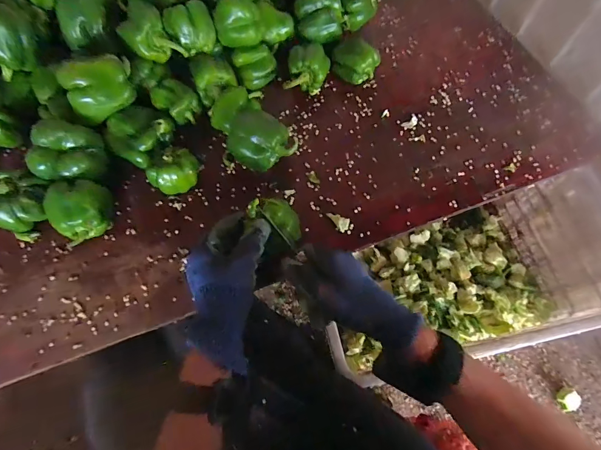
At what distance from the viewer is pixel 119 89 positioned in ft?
1.532

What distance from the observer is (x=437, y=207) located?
47.5cm

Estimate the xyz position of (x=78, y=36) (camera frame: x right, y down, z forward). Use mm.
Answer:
(-331, -282, 515)

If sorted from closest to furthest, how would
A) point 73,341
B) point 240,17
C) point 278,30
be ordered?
1. point 73,341
2. point 240,17
3. point 278,30

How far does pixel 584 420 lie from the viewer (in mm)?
680

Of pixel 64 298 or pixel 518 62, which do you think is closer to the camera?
pixel 64 298

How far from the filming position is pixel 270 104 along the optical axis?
1.825 feet

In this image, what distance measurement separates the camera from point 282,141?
1.567ft

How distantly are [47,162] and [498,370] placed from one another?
88.3cm

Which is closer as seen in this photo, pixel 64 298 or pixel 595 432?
pixel 64 298

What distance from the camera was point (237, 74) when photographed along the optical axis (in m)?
0.540

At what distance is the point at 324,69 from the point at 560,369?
2.543ft

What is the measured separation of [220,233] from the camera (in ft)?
1.283

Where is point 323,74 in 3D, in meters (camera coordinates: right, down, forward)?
(0.036, -0.238, 0.537)

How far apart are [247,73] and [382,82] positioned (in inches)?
8.67

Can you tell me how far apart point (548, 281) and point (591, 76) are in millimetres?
427

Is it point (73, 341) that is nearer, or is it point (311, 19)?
point (73, 341)

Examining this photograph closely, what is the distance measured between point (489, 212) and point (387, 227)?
0.526 meters

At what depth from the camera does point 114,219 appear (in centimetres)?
48.0

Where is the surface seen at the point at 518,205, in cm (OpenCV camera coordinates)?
(49.6, -4.4, 77.0)

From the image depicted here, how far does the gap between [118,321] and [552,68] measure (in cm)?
73.3

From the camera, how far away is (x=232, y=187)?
49.9cm

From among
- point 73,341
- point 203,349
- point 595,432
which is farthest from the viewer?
point 595,432
